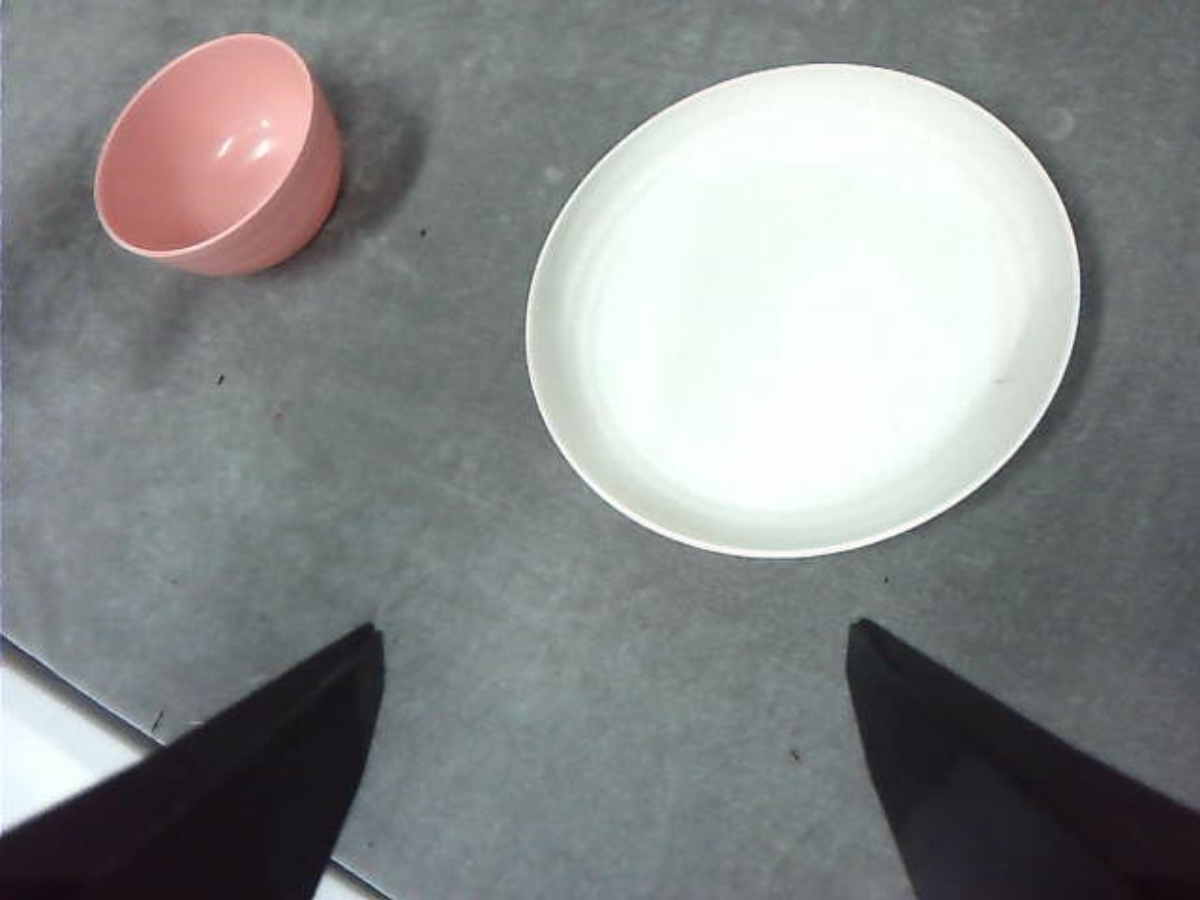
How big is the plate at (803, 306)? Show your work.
True size ≈ 20.3 cm
Opposite edges: (527, 311), (1079, 311)
Size in pixels = 1079 - 527 = 552 px
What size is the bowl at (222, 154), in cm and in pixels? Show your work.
True size ≈ 11.8 cm
Opposite edges: (100, 154), (342, 154)
Size in pixels = 342 - 100 = 242 px
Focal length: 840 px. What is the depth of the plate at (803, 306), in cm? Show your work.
Depth = focal length · true size / size in pixels = 840 · 20.3 / 552 = 30.9 cm
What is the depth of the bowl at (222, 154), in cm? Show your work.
Depth = focal length · true size / size in pixels = 840 · 11.8 / 242 = 41.0 cm
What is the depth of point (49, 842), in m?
0.07
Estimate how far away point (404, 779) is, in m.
0.32
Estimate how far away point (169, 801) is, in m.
0.08
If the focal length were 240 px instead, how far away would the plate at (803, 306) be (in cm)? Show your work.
Depth = focal length · true size / size in pixels = 240 · 20.3 / 552 = 8.8 cm
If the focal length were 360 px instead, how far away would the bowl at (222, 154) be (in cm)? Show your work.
Depth = focal length · true size / size in pixels = 360 · 11.8 / 242 = 17.6 cm
